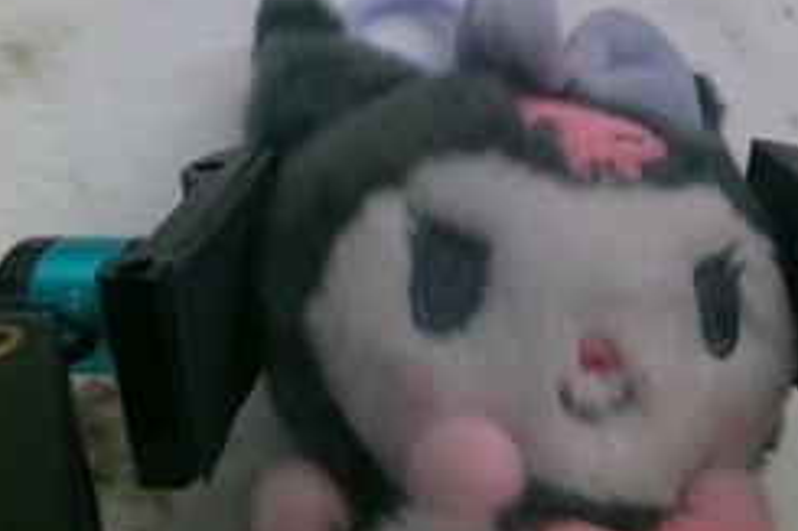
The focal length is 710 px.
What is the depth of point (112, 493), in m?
0.097
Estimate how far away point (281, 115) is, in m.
0.099
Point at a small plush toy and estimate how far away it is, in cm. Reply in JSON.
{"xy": [529, 337], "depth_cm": 7.1}
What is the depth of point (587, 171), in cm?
7.9
